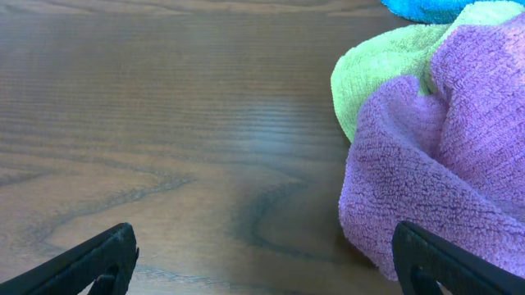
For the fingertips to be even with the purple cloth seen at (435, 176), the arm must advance 0.03 m.
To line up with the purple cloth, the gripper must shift right.
